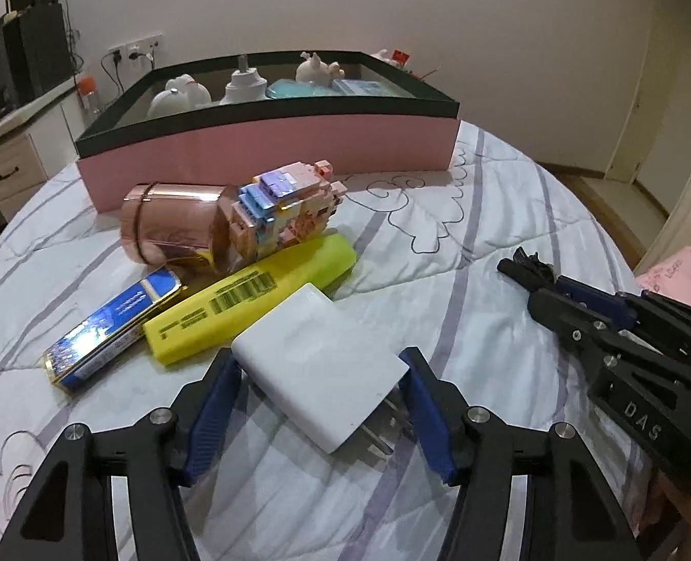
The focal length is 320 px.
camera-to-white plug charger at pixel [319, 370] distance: 9.4 cm.
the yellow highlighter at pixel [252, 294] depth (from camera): 12.6 cm.
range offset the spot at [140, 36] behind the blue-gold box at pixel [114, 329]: 64.5 cm.
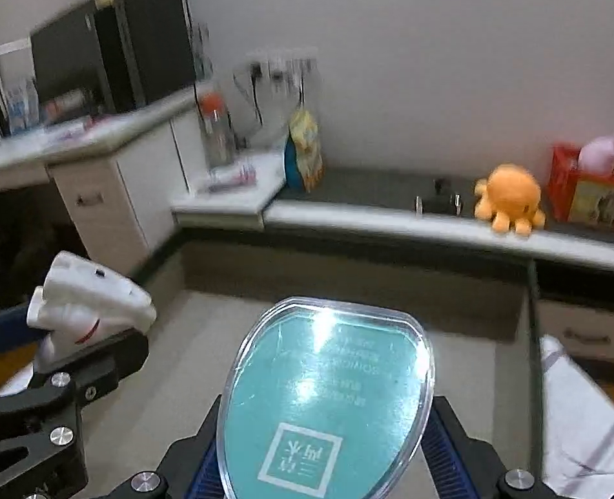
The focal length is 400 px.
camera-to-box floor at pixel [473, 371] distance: 22.9 cm.
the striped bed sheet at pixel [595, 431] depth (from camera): 17.3 cm.
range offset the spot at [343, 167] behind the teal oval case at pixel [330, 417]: 120.7 cm.
